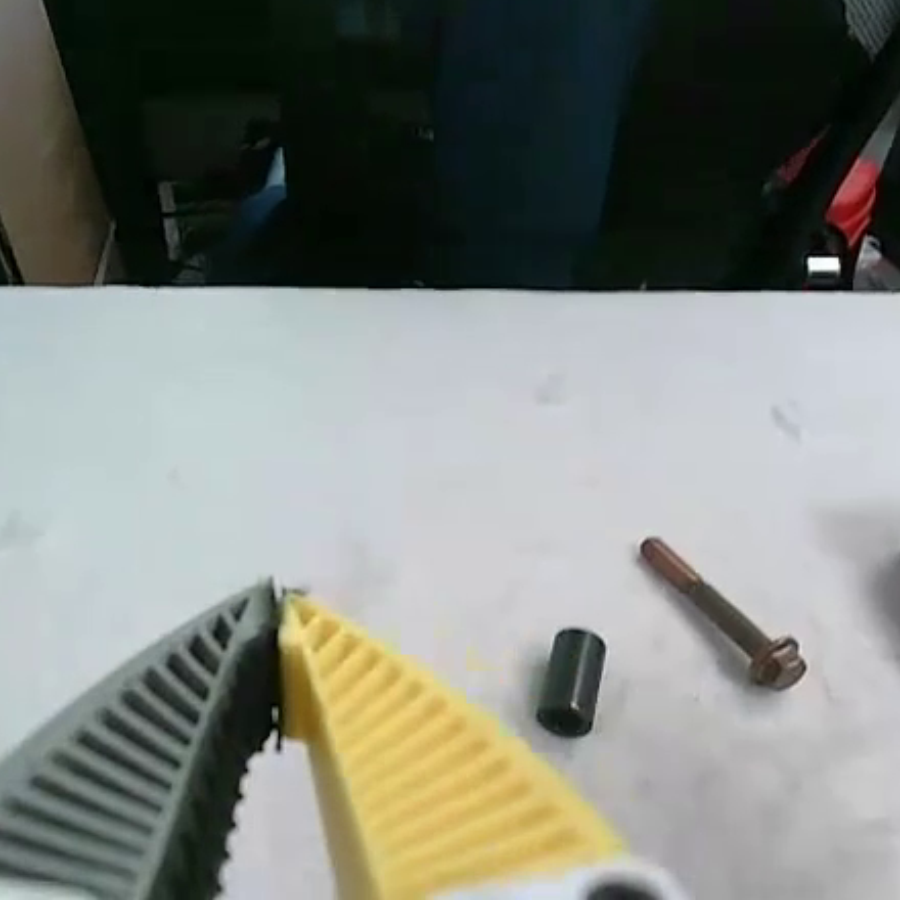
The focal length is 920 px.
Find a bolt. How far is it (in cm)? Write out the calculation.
Position in the image: (721, 610)
Edges: (664, 541), (795, 684)
Apparent span = sqrt((795 - 664)**2 + (684 - 541)**2) = 194 px
Actual span ~ 7.1 cm
Depth = focal length * actual span / apparent span = 920 * 7.1 / 194 = 33.7 cm
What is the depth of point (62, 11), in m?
1.866
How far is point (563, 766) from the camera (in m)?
0.298
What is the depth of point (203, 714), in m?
0.097
